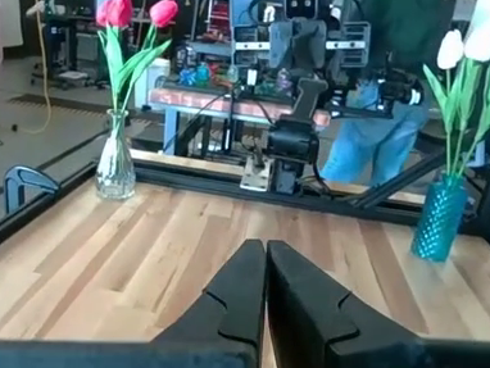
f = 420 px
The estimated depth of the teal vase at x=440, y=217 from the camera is 61.4 centimetres.
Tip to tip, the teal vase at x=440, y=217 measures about 13.5 centimetres.
